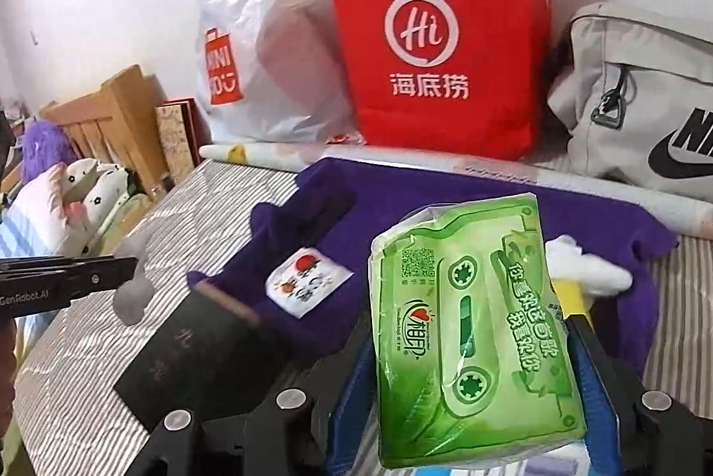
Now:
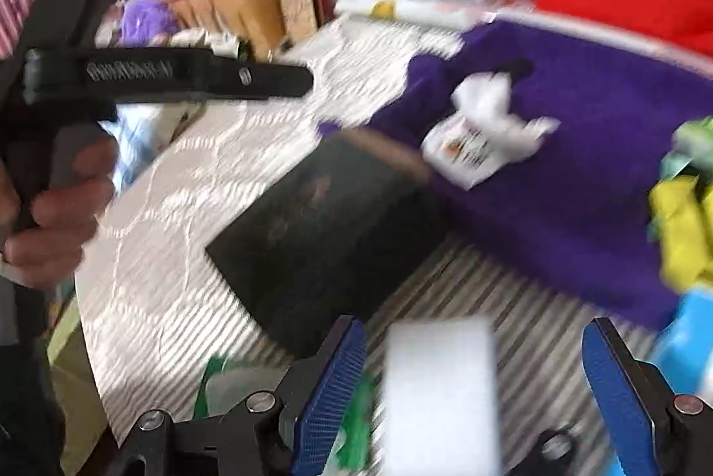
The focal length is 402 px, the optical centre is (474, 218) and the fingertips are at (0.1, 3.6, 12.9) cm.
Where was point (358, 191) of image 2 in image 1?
[213, 334]
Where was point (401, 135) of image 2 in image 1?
[247, 282]
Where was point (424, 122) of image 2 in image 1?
[268, 264]
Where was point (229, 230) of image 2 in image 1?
[130, 370]
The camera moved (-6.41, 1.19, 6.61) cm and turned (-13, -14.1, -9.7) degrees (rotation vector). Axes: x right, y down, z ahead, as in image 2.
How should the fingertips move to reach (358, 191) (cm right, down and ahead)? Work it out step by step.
Same point in image 1: (213, 334)
Lens distortion: too large to triangulate
Depth ≈ 19.9 cm
Right of the camera ≈ -5.9 cm
Down from the camera ≈ -1.4 cm
From the fingertips = (right, down, depth) - fingertips = (-5.9, -1.4, 19.9) - (0.1, 3.6, 12.9) = (-6.0, -5.0, 7.0) cm
If I closed now, would that point be between the fingertips? no
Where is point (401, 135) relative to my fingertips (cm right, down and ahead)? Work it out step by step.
Same point in image 1: (247, 282)
Lens distortion: too large to triangulate
Depth ≈ 28.9 cm
Right of the camera = (x - centre x) × depth / focal length = (401 - 474) × 28.9 / 402 = -5.2 cm
Down from the camera = (y - centre y) × depth / focal length = (135 - 218) × 28.9 / 402 = -6.0 cm
From the fingertips = (right, down, depth) - fingertips = (-5.2, -6.0, 28.9) - (0.1, 3.6, 12.9) = (-5.3, -9.6, 16.0) cm
If I closed now, would that point be between the fingertips? no
